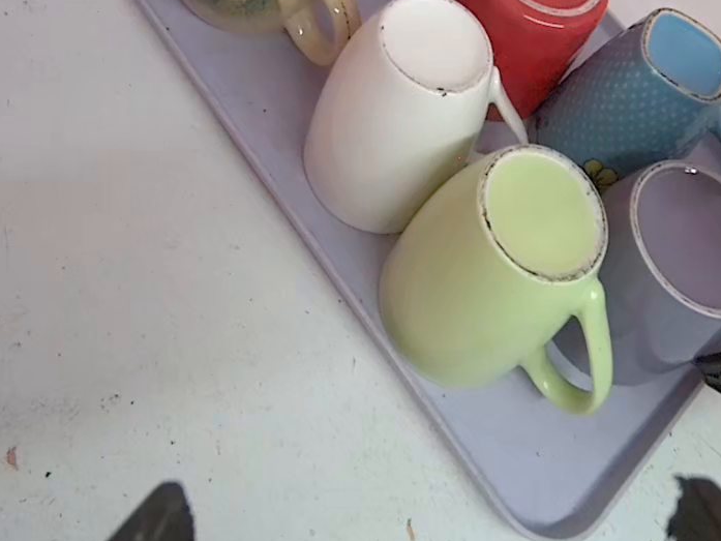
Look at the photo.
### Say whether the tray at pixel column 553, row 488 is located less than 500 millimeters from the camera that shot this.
yes

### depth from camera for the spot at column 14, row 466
305 millimeters

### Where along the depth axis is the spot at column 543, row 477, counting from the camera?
345 millimeters

